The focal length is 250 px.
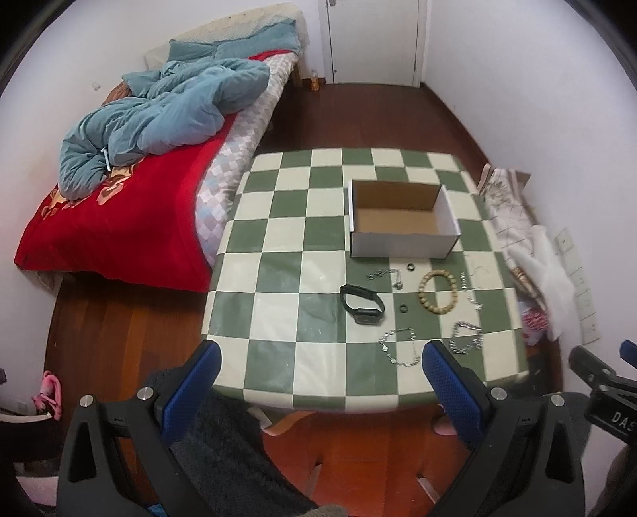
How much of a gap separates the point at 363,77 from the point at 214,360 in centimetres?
258.0

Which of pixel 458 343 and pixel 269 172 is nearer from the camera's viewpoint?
pixel 458 343

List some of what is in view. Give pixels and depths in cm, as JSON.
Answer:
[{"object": "worktop", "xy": [279, 238], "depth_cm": 45.0}, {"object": "empty box", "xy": [402, 216], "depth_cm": 45.2}]

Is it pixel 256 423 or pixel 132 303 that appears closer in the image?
pixel 256 423

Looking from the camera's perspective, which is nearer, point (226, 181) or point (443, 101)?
point (226, 181)

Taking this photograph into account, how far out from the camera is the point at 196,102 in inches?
18.69

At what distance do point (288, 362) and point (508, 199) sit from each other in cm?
96.2

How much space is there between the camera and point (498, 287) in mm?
366

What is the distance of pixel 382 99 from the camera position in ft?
5.316

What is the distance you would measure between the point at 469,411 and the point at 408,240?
32.8cm

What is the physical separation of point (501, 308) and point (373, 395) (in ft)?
0.907

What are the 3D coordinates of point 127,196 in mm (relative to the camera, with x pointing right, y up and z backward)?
(-547, 211, -511)

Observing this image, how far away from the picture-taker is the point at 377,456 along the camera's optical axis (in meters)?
0.585

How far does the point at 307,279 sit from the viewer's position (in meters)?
0.405

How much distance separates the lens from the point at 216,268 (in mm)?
430

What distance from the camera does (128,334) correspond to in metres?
0.819

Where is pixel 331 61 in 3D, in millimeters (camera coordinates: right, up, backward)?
(97, 1929, -1643)

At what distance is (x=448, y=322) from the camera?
349mm
